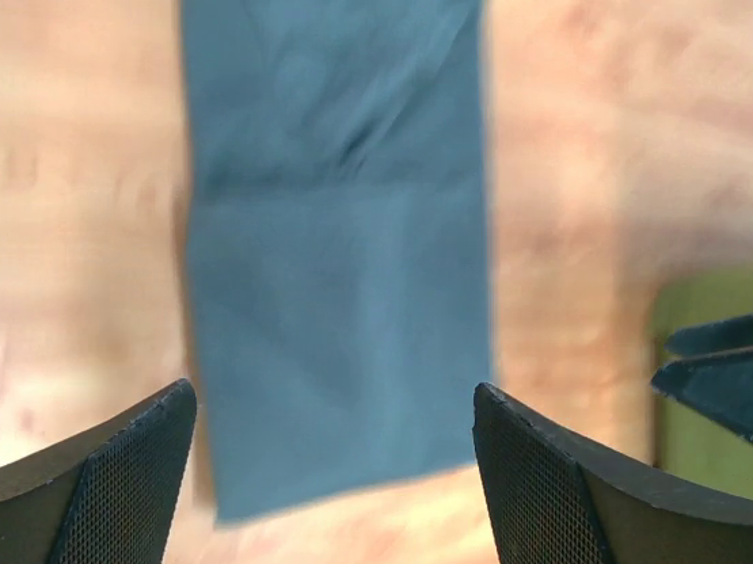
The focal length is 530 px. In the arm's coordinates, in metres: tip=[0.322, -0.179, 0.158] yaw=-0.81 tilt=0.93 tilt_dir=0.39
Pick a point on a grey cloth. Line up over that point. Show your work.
Grey cloth: at (337, 247)
Where the gripper would land: (221, 362)
Gap right in the picture ≈ 0.065 m
Gap up in the picture ≈ 0.062 m
Picture right, in the arm's axes = (cos(yaw), sin(yaw)) = (cos(-0.81), sin(-0.81)) = (0.689, -0.724)
Picture up, in the arm's axes = (-sin(yaw), cos(yaw)) = (0.724, 0.689)
Move = gap right × picture right + gap up × picture up = 0.065 × (0.689, -0.724) + 0.062 × (0.724, 0.689) = (0.090, -0.004) m
New position = tip + move = (0.322, -0.179) + (0.090, -0.004) = (0.412, -0.183) m
Distance to move = √(0.090² + (-0.004)²) = 0.090 m
Lined up before moving (within 0.02 m)? 0.090 ≥ 0.02, so no
